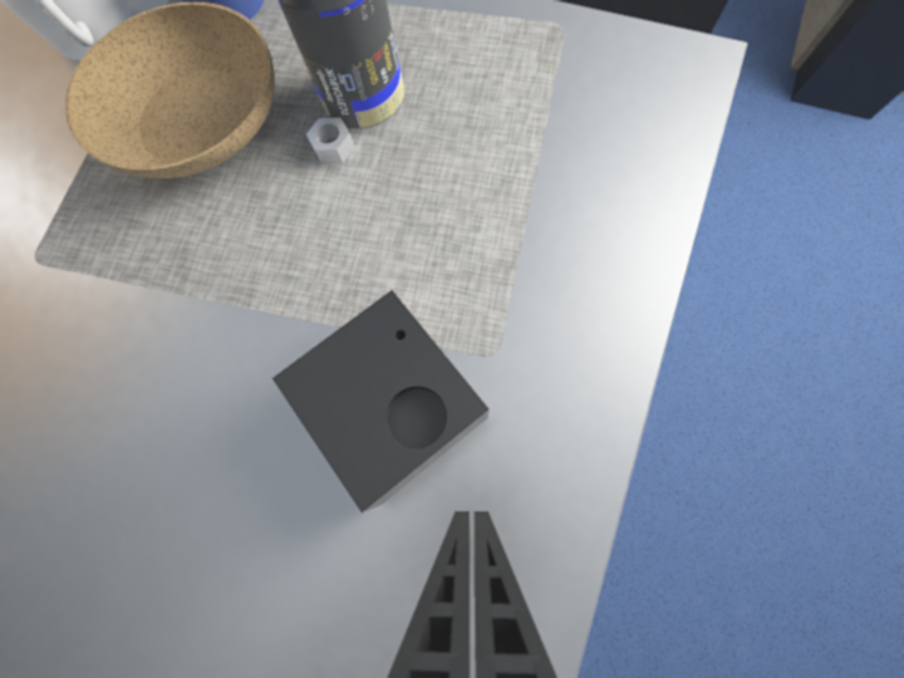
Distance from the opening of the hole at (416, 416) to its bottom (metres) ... 0.010 m
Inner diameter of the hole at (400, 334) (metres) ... 0.007 m
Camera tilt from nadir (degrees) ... 17°
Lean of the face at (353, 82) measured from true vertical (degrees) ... 0°
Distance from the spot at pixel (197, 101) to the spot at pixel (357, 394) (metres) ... 0.329 m
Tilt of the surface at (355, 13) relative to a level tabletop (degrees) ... 90°
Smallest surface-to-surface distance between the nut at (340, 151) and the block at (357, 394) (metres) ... 0.152 m
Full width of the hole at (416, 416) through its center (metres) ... 0.037 m
